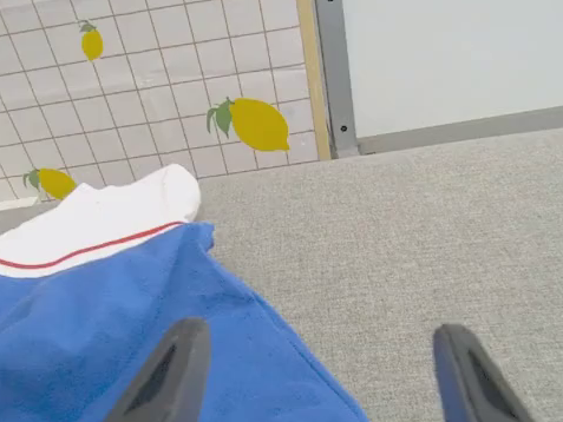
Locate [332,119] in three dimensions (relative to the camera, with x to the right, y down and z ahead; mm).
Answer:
(94, -161, 1074)

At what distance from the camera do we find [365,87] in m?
1.08

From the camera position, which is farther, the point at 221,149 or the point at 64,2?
the point at 221,149

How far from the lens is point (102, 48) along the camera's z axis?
85.9 centimetres

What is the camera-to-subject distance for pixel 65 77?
877mm

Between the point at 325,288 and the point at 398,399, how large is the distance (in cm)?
7.6

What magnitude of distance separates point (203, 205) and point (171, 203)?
2.6 centimetres

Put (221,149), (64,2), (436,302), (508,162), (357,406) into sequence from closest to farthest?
(357,406)
(436,302)
(508,162)
(64,2)
(221,149)

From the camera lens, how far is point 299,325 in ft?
0.81

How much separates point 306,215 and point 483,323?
5.22 inches

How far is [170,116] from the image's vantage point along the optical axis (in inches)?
35.80

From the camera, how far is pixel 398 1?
101.5 cm

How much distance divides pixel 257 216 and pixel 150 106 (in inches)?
23.72

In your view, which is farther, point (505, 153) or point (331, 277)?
point (505, 153)

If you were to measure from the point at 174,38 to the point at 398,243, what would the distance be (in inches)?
25.49

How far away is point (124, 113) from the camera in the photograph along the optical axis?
907 mm

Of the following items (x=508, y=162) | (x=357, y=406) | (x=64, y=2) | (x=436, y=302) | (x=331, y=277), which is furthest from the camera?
(x=64, y=2)

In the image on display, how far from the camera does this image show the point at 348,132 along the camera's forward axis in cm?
110.0

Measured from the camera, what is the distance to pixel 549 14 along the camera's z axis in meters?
1.03

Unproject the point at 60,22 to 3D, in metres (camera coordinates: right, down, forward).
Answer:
(-0.300, -0.255, 0.841)

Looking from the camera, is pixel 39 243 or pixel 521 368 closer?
pixel 521 368

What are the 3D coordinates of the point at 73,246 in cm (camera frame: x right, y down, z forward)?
(-11.4, 2.0, 32.5)

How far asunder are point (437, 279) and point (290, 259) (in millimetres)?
74
